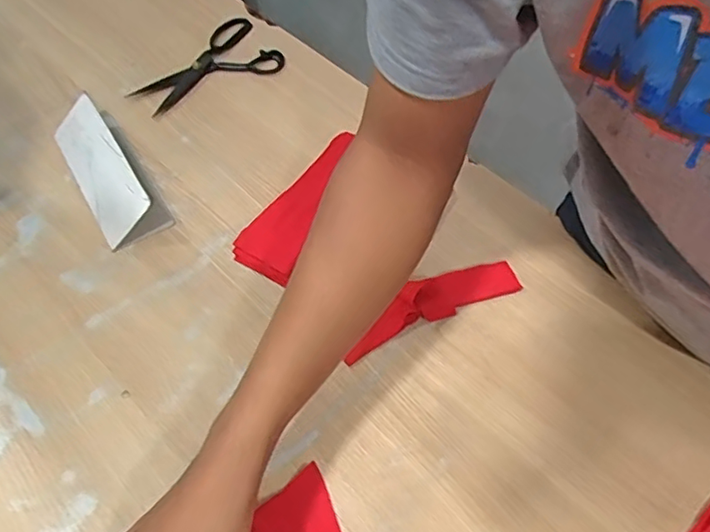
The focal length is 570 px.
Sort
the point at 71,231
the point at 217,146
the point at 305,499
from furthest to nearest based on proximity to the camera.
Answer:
the point at 217,146 > the point at 71,231 > the point at 305,499

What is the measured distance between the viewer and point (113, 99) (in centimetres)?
76.2

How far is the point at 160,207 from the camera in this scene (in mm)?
645

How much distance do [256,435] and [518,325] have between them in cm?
31.8

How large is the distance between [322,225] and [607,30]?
0.210 metres

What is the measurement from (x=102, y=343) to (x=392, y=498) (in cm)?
31.1

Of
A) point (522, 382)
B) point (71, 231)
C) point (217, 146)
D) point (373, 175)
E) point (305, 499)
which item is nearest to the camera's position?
point (373, 175)

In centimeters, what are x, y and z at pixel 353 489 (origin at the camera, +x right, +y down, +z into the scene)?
(-0.1, 19.1, 48.7)

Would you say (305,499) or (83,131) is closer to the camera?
(305,499)

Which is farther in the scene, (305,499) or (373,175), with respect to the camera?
(305,499)

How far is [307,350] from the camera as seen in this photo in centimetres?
38.3

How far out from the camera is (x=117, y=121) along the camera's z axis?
0.734 metres

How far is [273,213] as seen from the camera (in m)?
0.620

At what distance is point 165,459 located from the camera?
49.8cm

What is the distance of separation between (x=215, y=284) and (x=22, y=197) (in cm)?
26.1

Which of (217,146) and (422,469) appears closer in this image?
(422,469)

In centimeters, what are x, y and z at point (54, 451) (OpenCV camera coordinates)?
(-26.2, 16.2, 49.5)

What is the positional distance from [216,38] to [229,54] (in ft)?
0.141

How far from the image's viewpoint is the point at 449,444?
0.516 metres

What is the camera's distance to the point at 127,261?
61.4 cm

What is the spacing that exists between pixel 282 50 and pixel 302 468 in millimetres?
559

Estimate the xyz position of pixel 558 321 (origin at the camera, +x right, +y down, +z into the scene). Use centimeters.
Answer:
(20.7, 5.7, 58.6)

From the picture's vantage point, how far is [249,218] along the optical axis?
2.168 feet
